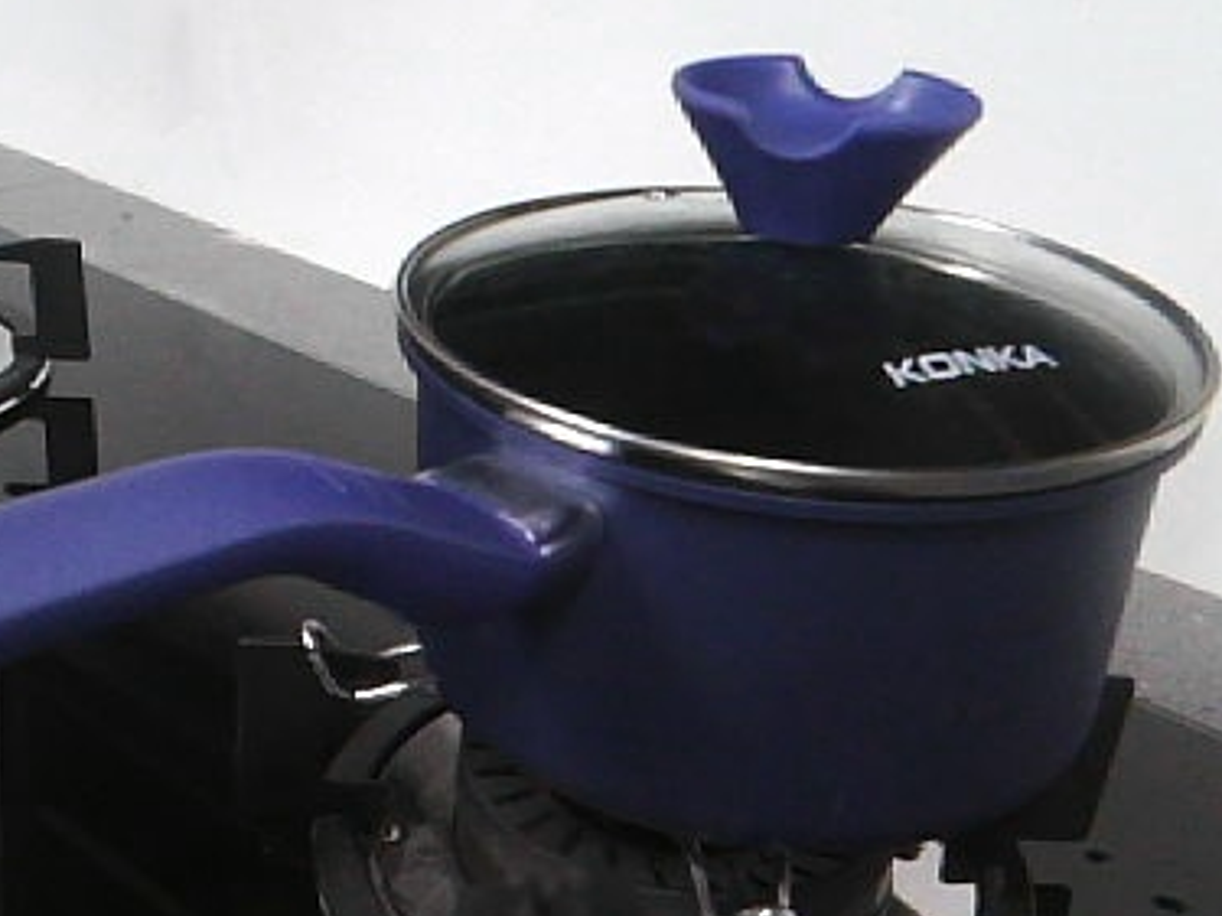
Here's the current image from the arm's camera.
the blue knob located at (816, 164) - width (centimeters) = 3.2
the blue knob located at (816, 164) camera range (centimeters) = 31.5
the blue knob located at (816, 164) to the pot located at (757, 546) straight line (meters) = 0.086
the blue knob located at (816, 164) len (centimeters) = 4.8
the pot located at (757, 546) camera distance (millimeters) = 277
